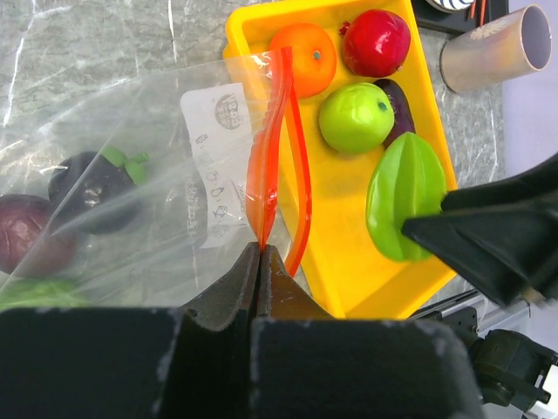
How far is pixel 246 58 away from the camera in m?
0.304

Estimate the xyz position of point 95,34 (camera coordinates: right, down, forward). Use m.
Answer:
(-0.160, -0.155, 0.296)

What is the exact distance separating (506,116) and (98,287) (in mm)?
723

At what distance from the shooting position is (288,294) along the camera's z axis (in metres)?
0.090

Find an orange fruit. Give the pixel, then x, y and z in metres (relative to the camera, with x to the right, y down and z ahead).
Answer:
(302, 58), at (0.025, -0.151, 0.337)

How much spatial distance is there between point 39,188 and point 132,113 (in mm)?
101

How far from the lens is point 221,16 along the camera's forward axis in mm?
353

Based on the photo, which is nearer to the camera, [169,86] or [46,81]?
[46,81]

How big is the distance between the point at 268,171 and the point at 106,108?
0.751 ft

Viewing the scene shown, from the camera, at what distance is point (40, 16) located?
10.87 inches

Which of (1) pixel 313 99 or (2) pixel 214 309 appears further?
(1) pixel 313 99

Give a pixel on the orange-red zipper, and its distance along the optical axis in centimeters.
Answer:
(265, 167), 14.4 centimeters

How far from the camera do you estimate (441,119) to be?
1.755ft

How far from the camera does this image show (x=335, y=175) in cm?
42.8

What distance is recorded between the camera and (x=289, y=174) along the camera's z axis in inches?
12.78

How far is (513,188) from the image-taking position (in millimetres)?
248

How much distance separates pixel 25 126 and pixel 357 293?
1.308 ft

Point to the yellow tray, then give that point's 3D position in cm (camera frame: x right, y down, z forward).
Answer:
(350, 262), at (9.4, 6.6, 44.4)

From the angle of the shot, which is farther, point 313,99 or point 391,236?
point 313,99

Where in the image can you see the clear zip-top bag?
(156, 174)

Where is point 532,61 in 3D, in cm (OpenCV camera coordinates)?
(35.0, -20.6, 46.4)
